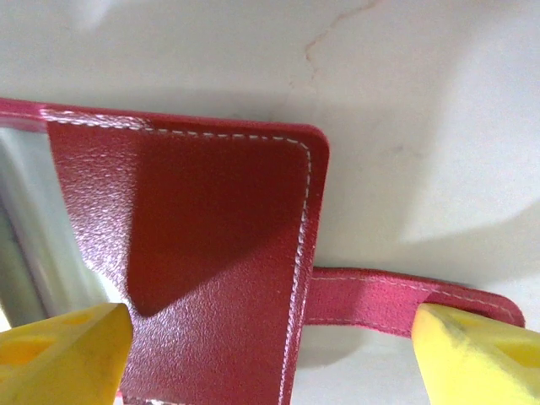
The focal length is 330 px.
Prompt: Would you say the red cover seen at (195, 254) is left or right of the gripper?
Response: left

